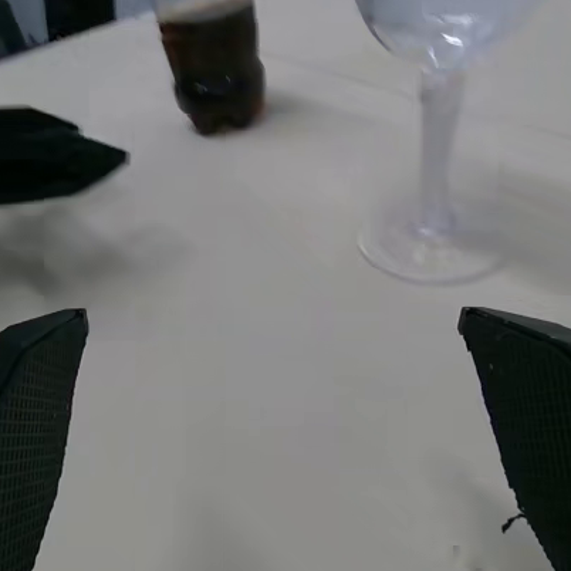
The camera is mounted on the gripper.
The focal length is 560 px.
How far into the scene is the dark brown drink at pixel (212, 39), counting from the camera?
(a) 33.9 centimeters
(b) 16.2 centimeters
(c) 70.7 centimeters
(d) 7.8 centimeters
a
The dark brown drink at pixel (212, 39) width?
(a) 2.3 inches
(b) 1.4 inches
a
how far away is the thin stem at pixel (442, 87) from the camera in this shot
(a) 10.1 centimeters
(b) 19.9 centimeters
b
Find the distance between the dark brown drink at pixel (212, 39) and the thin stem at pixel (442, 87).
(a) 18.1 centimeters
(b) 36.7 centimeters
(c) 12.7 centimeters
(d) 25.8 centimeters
a
